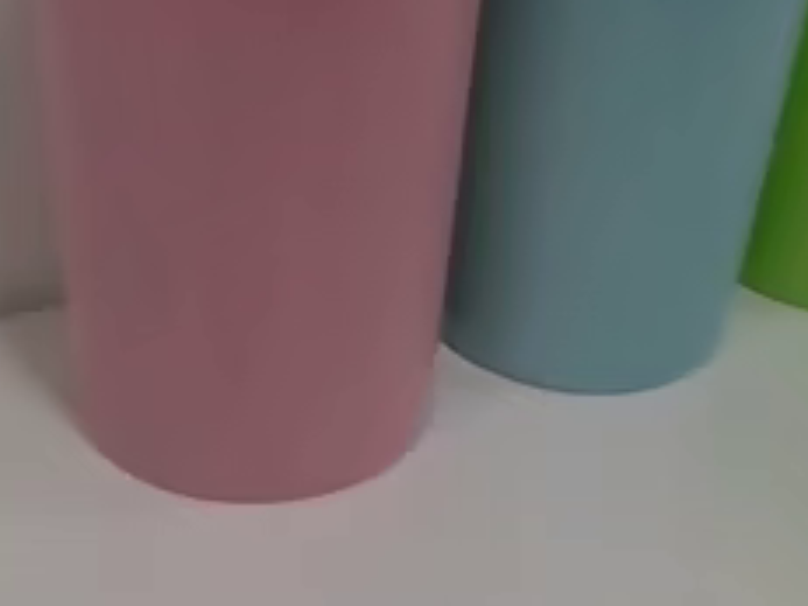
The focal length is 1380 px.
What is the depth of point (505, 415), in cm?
60.4
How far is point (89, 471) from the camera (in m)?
0.545
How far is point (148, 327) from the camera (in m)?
0.497
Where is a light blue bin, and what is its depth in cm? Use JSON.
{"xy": [645, 12], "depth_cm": 51.4}
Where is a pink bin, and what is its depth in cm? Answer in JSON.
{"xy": [260, 92], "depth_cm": 43.7}
